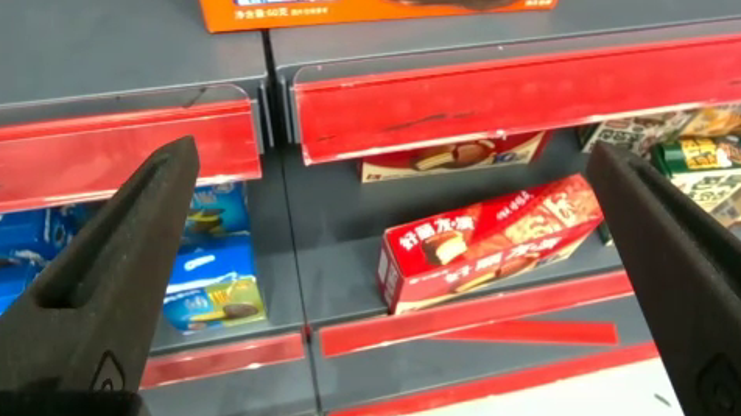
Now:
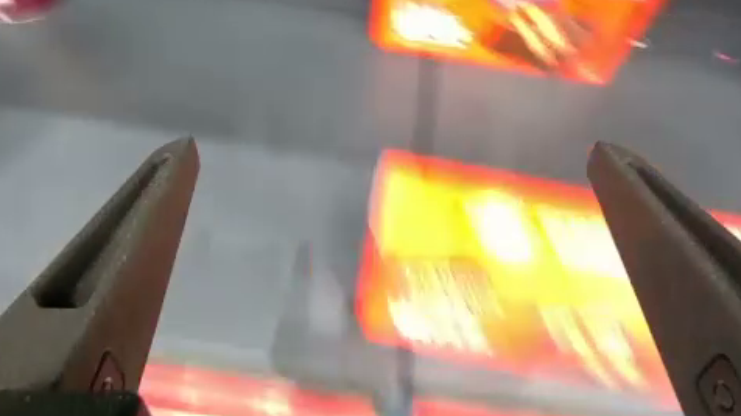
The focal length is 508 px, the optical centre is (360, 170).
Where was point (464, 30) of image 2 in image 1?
out of view
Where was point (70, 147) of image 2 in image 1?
out of view
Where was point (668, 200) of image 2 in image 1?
on the gripper
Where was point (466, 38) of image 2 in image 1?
out of view
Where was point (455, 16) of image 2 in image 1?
out of view
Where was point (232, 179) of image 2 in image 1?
out of view
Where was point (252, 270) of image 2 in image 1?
[64, 19]
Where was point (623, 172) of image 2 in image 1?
on the gripper
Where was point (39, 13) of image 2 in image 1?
out of view
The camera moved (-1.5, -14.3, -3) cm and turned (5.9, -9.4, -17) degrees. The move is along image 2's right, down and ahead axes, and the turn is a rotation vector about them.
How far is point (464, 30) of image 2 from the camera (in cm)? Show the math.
In image 1: out of view, so can't triangulate
Depth by eye ≈ 40.3 cm
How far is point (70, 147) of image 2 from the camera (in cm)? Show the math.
In image 1: out of view, so can't triangulate
Depth by eye ≈ 34.6 cm
